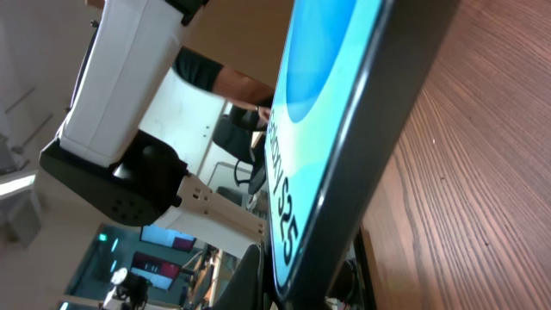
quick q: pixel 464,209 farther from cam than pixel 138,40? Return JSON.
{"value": true}

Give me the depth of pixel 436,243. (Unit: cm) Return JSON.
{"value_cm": 37}

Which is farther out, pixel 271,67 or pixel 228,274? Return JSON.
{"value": "pixel 228,274"}

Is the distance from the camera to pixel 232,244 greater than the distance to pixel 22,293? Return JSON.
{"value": false}

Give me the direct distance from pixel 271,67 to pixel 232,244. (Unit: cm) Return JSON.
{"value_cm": 54}

